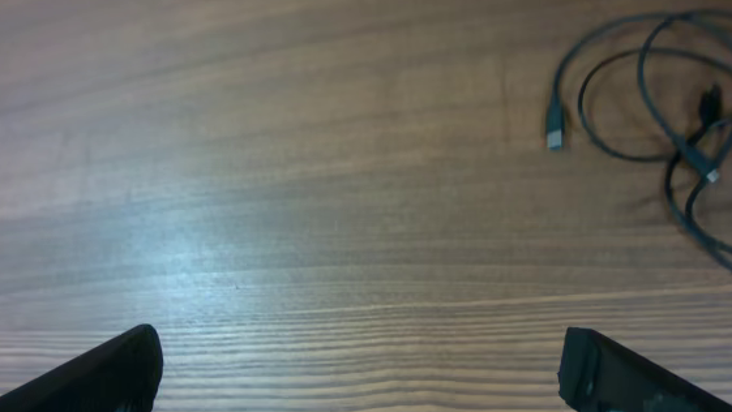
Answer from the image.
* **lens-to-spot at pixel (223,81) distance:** 45 cm.
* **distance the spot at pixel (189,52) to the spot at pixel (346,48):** 19 cm.
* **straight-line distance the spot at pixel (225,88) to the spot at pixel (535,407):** 40 cm.
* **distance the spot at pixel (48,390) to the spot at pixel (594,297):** 32 cm.
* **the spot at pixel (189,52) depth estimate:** 48 cm.
